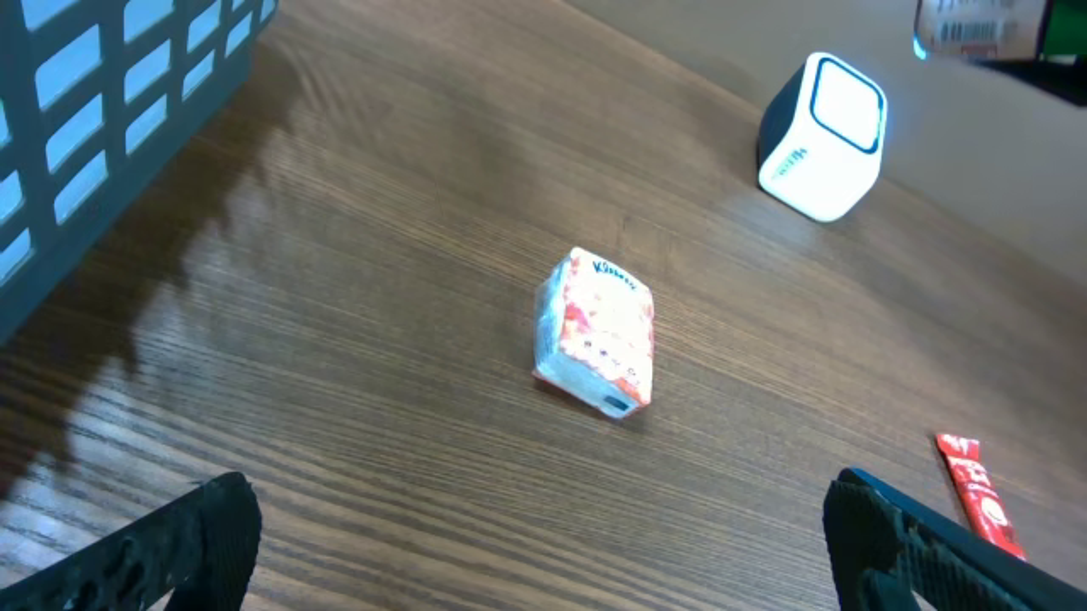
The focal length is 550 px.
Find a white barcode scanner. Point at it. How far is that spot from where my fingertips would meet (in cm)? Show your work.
Where the fingertips would meet: at (539, 501), depth ≈ 9.5 cm
White barcode scanner: at (824, 119), depth ≈ 45.2 cm
Forward = object depth − fingertip depth = 45.2 − 9.5 = 35.7 cm
Right of the fingertips ≈ 23.2 cm
Down from the fingertips ≈ -18.8 cm
Distance = √(forward² + right² + down²) = √(35.7² + 23.2² + (-18.8)²) = 46.5 cm
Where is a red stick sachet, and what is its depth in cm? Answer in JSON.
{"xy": [960, 448], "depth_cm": 36.7}
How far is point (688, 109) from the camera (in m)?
0.51
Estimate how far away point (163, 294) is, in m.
0.21
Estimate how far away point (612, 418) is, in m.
0.27
